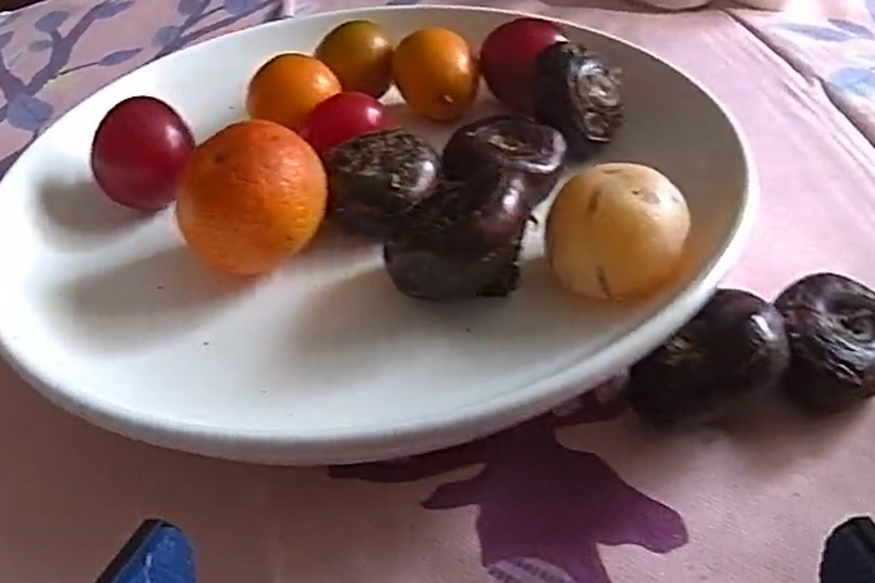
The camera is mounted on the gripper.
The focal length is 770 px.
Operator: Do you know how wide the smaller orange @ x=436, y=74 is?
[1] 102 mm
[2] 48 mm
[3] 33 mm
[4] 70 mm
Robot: 3
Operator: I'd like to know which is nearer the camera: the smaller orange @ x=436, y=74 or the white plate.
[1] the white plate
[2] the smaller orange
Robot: 1
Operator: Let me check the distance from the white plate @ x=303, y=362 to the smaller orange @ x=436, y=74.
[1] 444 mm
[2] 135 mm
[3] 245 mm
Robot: 2
